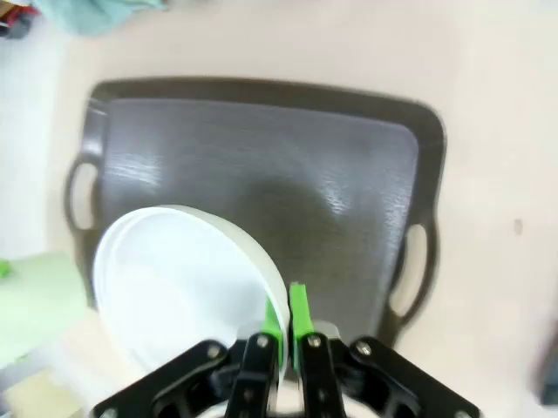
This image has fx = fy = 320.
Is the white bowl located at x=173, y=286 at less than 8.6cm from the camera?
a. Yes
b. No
b
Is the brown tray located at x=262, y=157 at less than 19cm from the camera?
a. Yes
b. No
b
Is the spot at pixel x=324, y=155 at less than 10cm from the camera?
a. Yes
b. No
b
